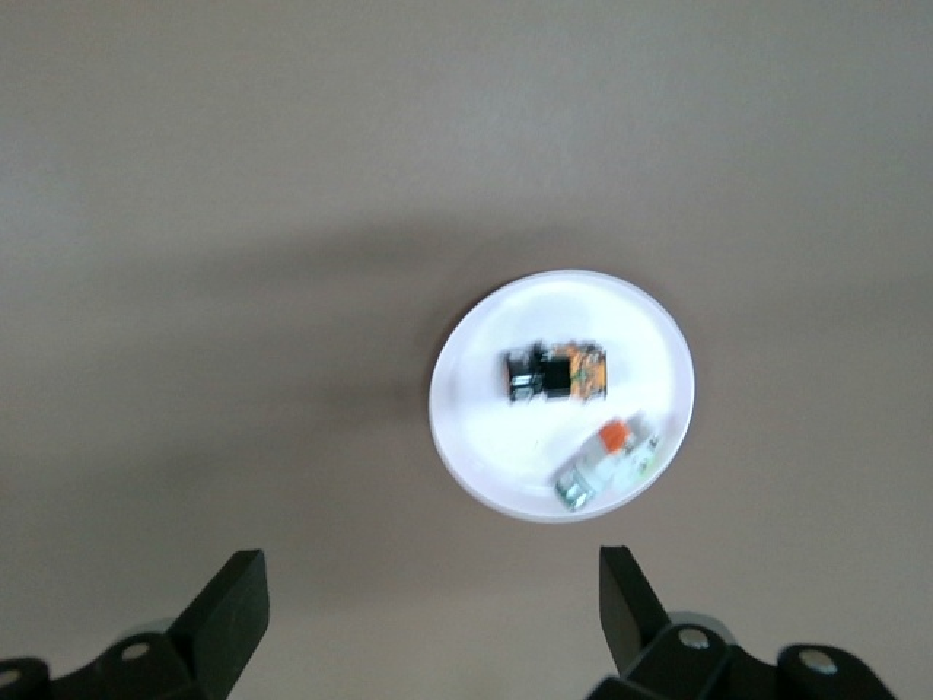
Along the gripper's forward direction, how far do the fingertips have left to the white plate at pixel [496, 438] (metres)?
Answer: 0.249
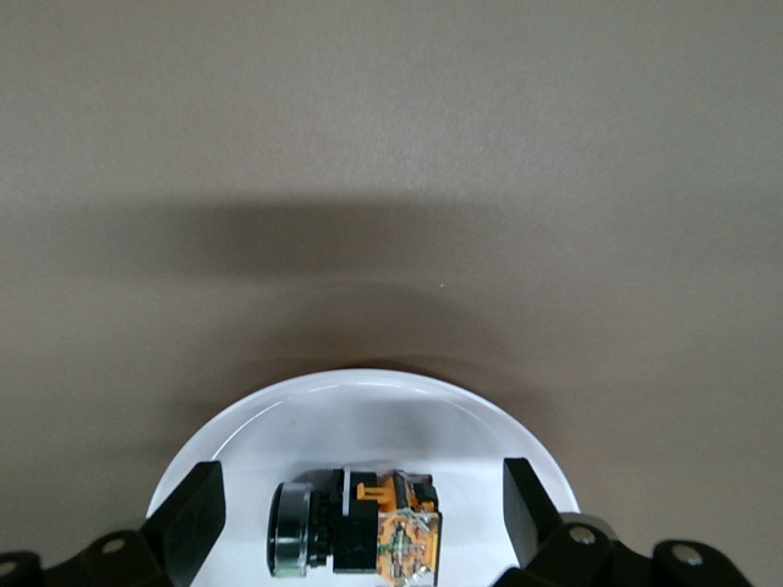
Along the gripper's forward direction, how far do the fingertips have left to the switch at pixel [348, 527] (metres)?
Answer: 0.016
